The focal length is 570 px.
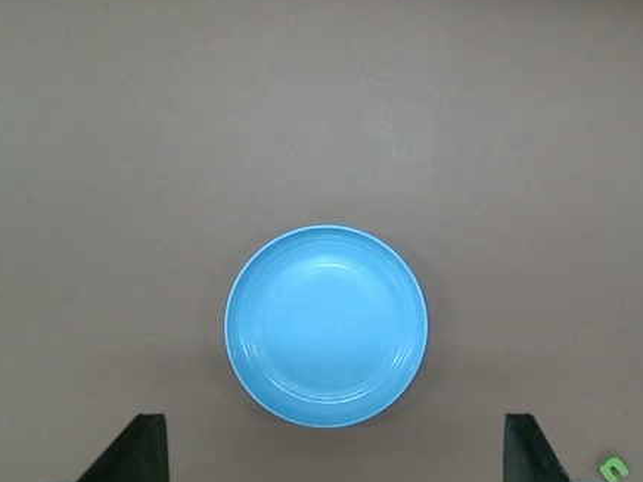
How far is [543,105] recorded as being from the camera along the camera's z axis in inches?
22.27

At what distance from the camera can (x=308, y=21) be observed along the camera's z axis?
1.899 ft

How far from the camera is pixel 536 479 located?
0.117 metres

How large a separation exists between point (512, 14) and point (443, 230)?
237 millimetres

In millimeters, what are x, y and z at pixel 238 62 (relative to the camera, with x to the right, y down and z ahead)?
(-85, -183, 585)

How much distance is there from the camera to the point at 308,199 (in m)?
0.585

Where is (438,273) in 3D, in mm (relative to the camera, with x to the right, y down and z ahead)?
(120, 33, 579)

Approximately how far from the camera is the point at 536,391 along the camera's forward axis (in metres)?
0.575

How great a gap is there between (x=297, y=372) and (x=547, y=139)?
0.349 m

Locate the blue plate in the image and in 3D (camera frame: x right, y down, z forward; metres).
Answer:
(323, 326), at (0.003, 0.085, 0.582)

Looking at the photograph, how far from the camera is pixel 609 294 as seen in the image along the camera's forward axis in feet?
1.861

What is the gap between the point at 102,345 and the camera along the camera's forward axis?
603 mm

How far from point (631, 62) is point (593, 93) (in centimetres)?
5.3

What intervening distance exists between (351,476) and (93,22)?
1.747 feet

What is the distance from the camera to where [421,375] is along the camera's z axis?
58.3 cm
